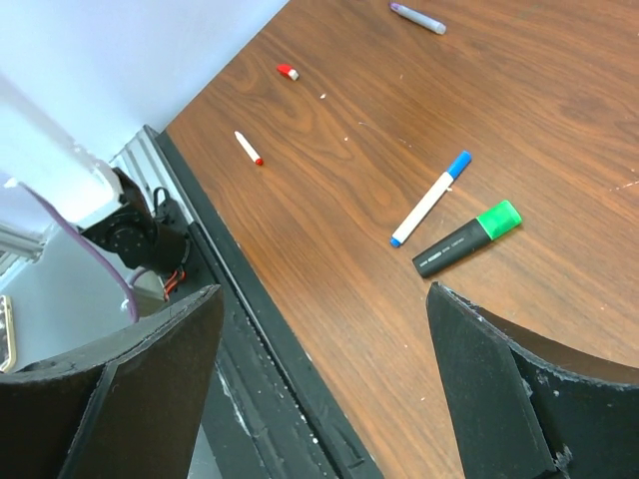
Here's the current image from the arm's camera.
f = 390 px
Q: What's the camera's distance to the pen at pixel (x=435, y=192)?
A: around 409mm
Q: Which way is the black marker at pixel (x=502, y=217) from the gripper, left or right?
A: right
Q: Tell me how much farther the gripper must advance to line up with the black marker.
A: around 169mm
Q: For alignment with the pen at pixel (x=435, y=192), would you move the gripper left or right?
A: right
